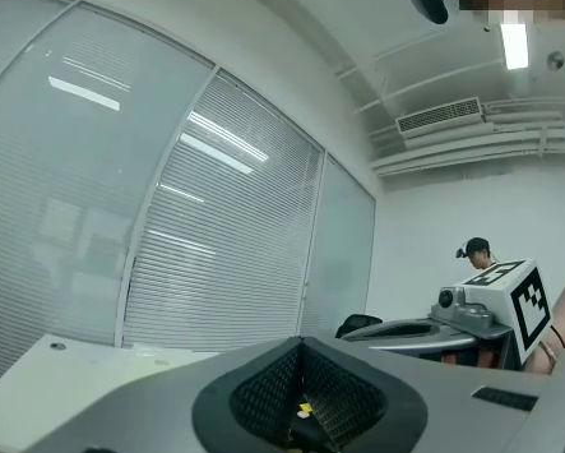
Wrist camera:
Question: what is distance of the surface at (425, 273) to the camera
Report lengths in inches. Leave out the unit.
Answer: 64.8

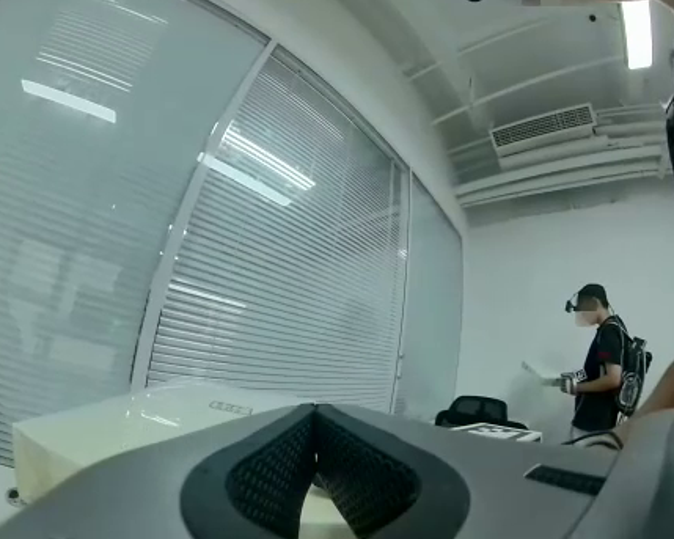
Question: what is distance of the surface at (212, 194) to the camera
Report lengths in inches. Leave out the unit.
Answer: 23.1

